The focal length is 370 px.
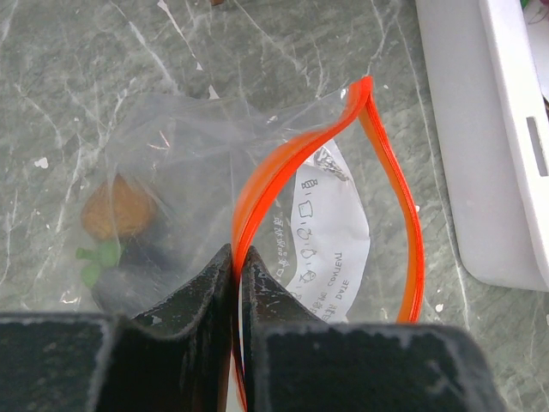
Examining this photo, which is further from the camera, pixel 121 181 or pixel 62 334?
pixel 121 181

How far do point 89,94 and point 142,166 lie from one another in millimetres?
94

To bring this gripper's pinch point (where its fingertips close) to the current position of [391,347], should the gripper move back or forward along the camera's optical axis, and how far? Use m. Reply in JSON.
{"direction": "back", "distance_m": 0.115}

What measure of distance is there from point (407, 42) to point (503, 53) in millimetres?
184

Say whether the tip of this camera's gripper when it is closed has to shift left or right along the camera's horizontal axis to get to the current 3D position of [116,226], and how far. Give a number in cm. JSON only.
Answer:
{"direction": "left", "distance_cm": 13.2}

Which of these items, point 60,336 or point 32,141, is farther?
point 32,141

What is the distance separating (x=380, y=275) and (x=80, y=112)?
1.080 feet

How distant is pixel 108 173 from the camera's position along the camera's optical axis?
34.3 centimetres

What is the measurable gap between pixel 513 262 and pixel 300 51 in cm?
27.5

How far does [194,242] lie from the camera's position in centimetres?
33.8

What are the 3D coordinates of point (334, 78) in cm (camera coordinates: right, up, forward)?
(6.2, 13.2, 38.7)

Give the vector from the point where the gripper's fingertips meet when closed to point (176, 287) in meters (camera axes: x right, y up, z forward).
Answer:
(-0.074, -0.055, 0.180)

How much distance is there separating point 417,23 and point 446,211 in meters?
0.209

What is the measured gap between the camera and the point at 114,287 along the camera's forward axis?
12.70 inches

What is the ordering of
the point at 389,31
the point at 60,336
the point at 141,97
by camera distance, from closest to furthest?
the point at 60,336, the point at 141,97, the point at 389,31

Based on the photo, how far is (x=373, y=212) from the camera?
0.362 m

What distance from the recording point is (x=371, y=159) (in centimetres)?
37.3

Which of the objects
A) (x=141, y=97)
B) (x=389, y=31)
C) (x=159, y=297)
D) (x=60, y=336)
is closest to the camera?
(x=60, y=336)

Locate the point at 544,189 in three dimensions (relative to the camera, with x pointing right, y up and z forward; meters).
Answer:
(0.156, 0.010, 0.222)

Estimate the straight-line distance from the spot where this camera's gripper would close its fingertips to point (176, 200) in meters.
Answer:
0.212

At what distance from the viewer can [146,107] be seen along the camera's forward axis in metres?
0.360

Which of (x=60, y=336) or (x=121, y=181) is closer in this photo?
(x=60, y=336)

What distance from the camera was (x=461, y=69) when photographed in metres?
0.317

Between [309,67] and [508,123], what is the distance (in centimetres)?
20.9

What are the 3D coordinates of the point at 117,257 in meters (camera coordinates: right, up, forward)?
(-0.143, -0.047, 0.328)

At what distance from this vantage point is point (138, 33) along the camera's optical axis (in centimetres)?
37.6

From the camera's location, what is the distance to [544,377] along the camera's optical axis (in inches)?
13.61
